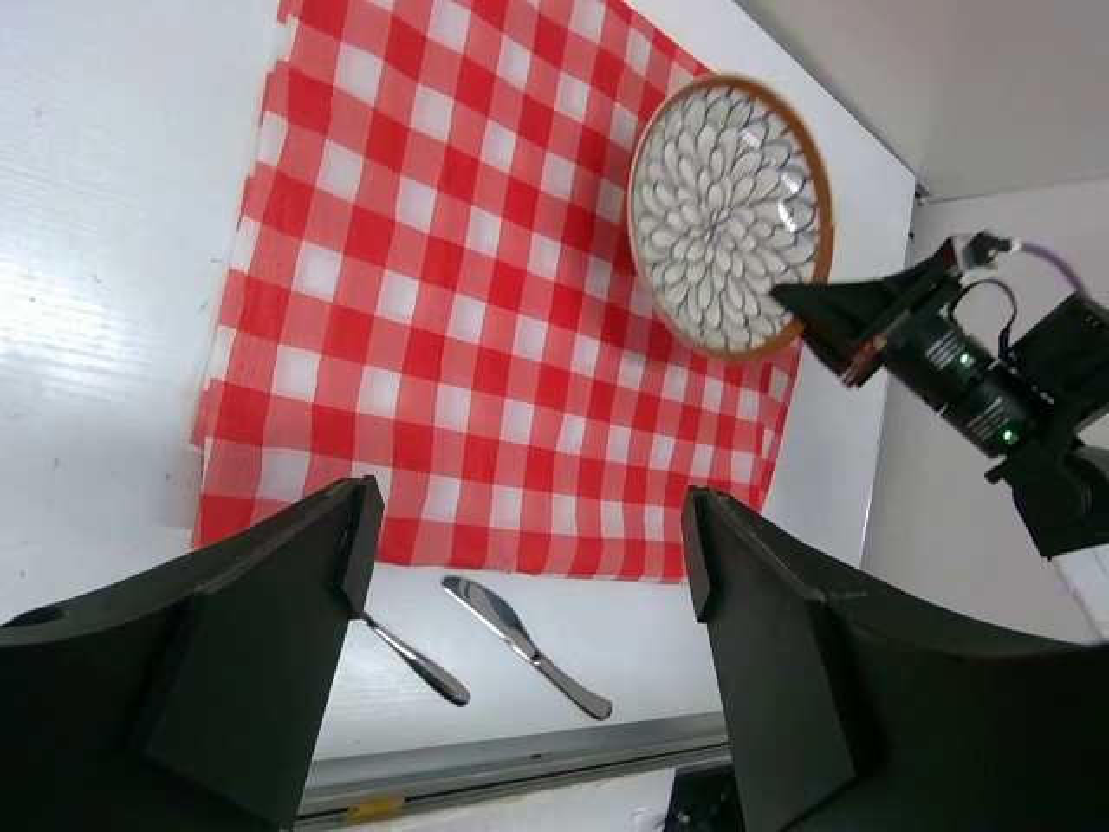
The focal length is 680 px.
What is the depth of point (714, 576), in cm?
13.1
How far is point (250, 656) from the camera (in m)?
0.095
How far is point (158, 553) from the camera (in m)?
0.377
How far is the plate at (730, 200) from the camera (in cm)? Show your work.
True size ≈ 20.0 cm
Edge pixels: (730, 77), (730, 357)
Size in the image = 357 − 77 = 280 px
Depth = focal length × true size ÷ size in the image = 680 × 20.0 ÷ 280 = 48.6 cm
